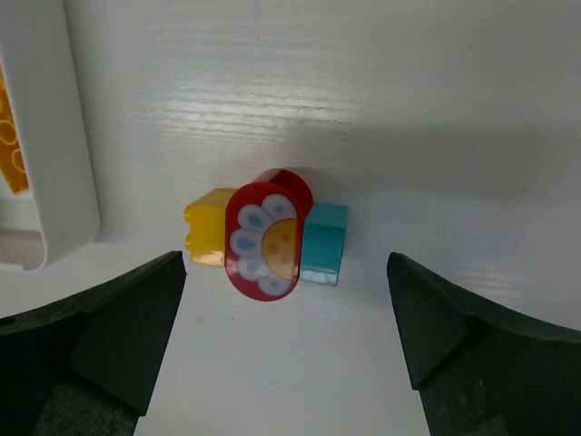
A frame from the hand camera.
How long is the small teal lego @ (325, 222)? 0.041 m
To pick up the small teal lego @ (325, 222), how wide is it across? 0.019 m
